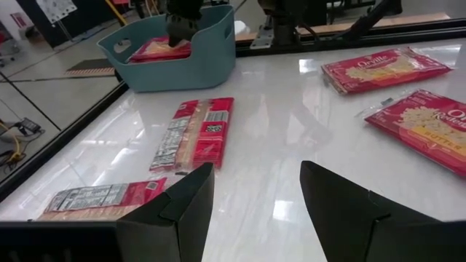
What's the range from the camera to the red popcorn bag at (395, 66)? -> 38.7 centimetres
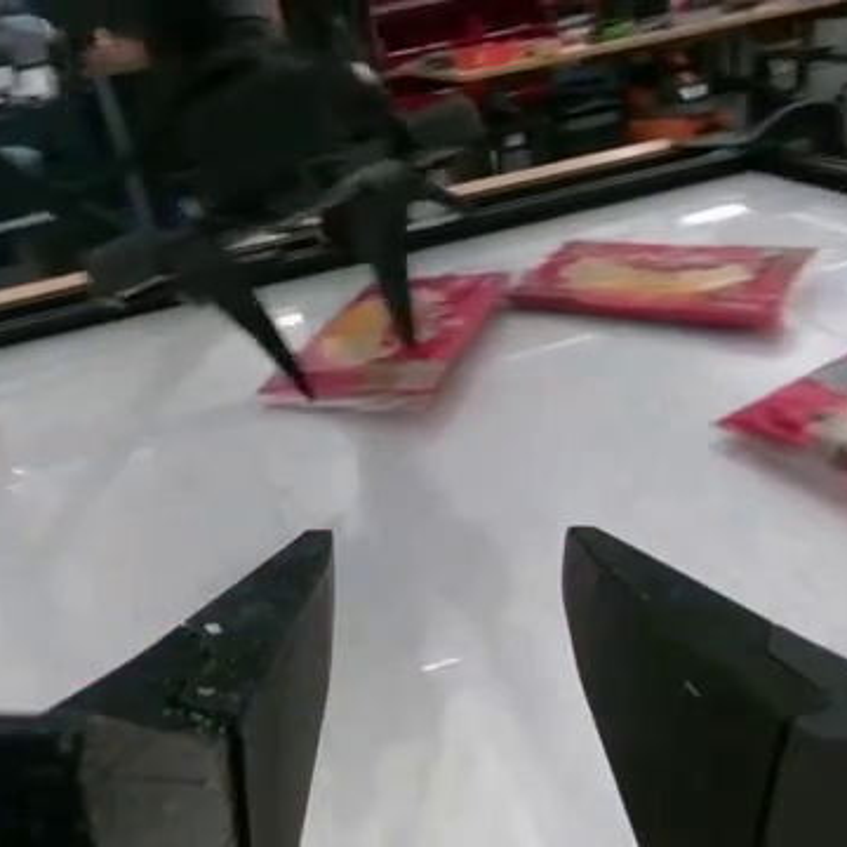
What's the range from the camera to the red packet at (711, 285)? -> 43.6 centimetres
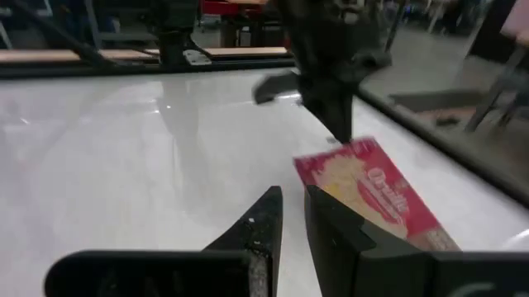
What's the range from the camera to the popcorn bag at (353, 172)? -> 29.7 centimetres
